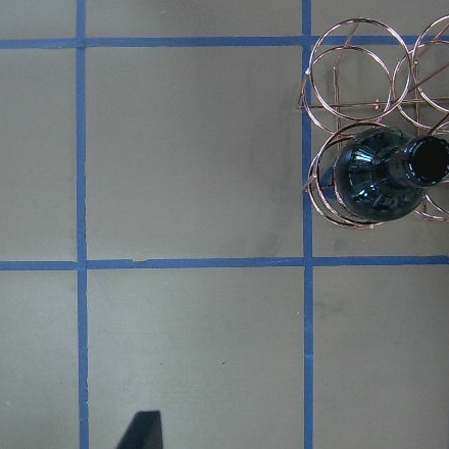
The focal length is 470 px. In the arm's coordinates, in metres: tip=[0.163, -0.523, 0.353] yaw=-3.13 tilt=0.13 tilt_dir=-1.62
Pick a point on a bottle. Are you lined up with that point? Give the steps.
Bottle: at (386, 168)
Going straight down, the gripper lands at: (278, 310)
Error right in the picture ≈ 0.068 m
Error up in the picture ≈ 0.112 m
Picture right, in the arm's axes = (cos(yaw), sin(yaw)) = (cos(-3.13), sin(-3.13)) = (-1.000, -0.012)
Picture up, in the arm's axes = (-sin(yaw), cos(yaw)) = (0.012, -1.000)
Move = error right × picture right + error up × picture up = 0.068 × (-1.000, -0.012) + 0.112 × (0.012, -1.000) = (-0.067, -0.113) m
Target = tip + move = (0.163, -0.523) + (-0.067, -0.113) = (0.096, -0.636) m
Distance to move = √((-0.067)² + (-0.113)²) = 0.131 m
Lined up (within 0.02 m)? 0.131 ≥ 0.02, so no
